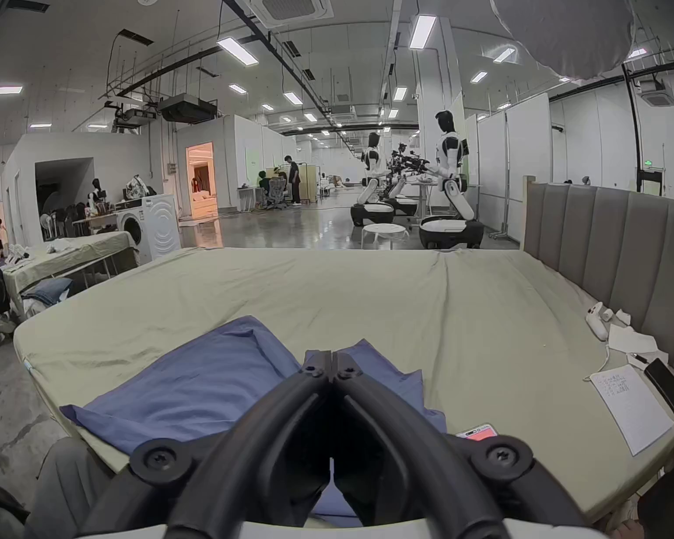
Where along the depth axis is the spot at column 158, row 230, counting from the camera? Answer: 2413 mm
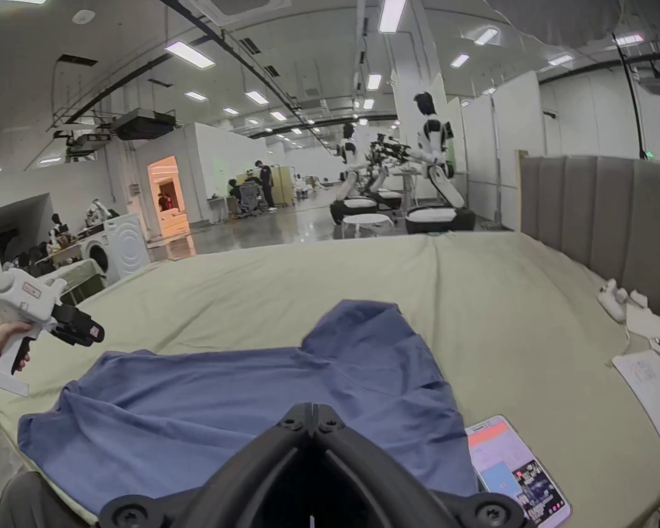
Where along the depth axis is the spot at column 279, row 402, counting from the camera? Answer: 293 mm
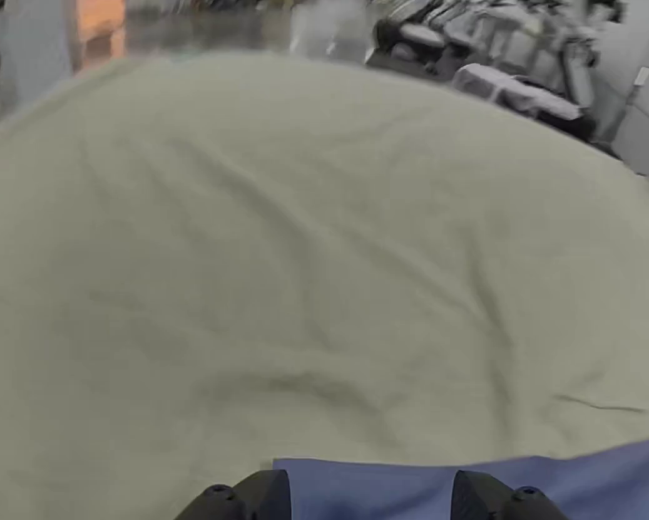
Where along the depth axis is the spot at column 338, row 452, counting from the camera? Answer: 164 mm
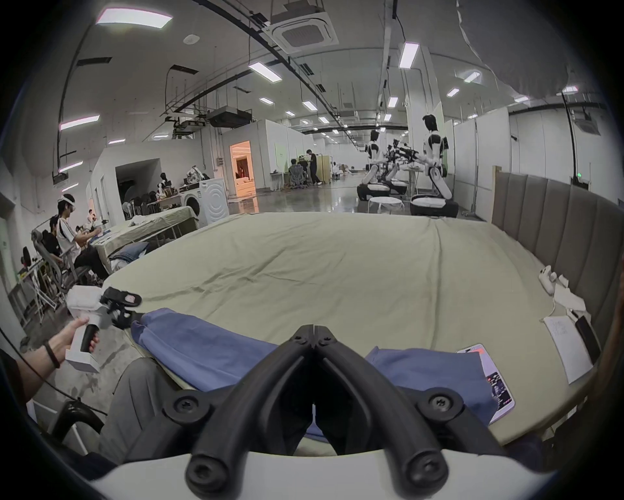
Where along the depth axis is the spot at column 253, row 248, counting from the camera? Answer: 725 mm
